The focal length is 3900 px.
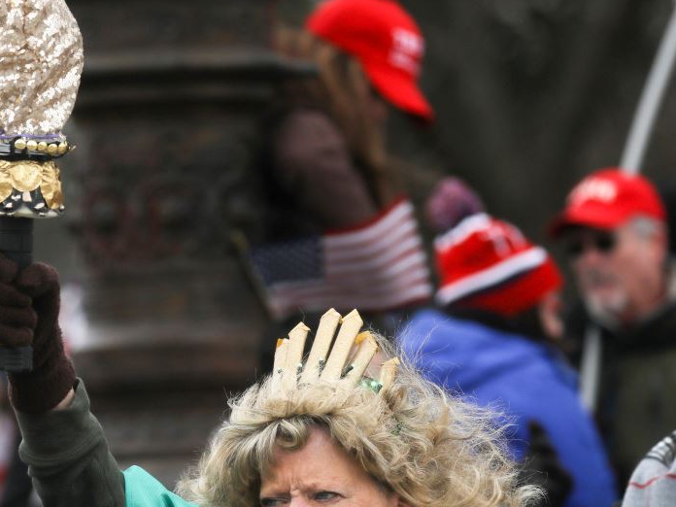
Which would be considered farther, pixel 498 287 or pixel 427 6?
pixel 427 6

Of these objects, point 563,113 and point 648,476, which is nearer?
point 648,476

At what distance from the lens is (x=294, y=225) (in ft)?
39.1

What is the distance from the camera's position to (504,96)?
26.9 m

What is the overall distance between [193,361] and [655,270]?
1.87 m

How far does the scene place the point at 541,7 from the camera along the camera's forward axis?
98.2 ft

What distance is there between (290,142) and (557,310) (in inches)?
44.4

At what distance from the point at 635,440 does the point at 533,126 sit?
49.1 feet

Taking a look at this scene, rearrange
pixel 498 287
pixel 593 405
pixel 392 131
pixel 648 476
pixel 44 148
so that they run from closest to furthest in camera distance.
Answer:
pixel 44 148, pixel 648 476, pixel 498 287, pixel 593 405, pixel 392 131

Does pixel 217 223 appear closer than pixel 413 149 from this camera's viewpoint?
Yes

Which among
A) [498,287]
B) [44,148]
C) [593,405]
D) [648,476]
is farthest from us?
[593,405]

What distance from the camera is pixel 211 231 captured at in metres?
12.0

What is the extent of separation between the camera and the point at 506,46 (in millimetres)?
29458

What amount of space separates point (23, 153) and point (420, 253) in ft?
19.1

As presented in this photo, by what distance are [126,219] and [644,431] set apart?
6.06 ft

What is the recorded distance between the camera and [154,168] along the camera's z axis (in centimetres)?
1214

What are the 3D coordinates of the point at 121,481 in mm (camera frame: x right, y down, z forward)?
(-362, 382, 6531)

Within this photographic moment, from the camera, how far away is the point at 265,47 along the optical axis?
12281 mm

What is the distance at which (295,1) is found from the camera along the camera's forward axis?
28.5 m

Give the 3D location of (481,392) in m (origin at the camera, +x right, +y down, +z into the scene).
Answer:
(0.39, 0.38, 10.72)

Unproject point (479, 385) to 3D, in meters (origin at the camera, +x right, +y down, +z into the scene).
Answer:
(0.39, 0.36, 10.81)

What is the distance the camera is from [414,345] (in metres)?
8.16

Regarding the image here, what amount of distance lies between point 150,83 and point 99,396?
1.02m
